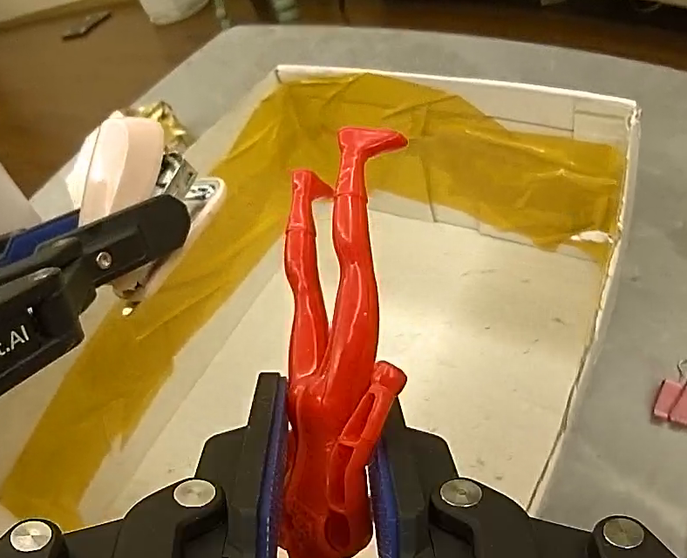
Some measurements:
Operator: Depth reading at the surface at <137, 422>?
[A] 0.60 m [B] 1.18 m [C] 2.34 m [D] 0.30 m
Robot: [D]
Operator: Give an estimate of the distance between the surface at <612, 531> and the surface at <137, 422>.
[A] 0.29 m [B] 0.49 m
Robot: [A]
Operator: Does the camera see the surface at <204, 21> from a shorter distance than the surface at <124, 439>?
[A] Yes [B] No
Robot: [B]
Operator: Nearer to camera: the surface at <612, 531>, or the surface at <366, 391>?
[A] the surface at <612, 531> [B] the surface at <366, 391>
Robot: [A]
Operator: How far are the surface at <366, 391> and the surface at <560, 67> from each other?
[A] 1.00 m [B] 0.47 m [C] 2.13 m
Robot: [B]
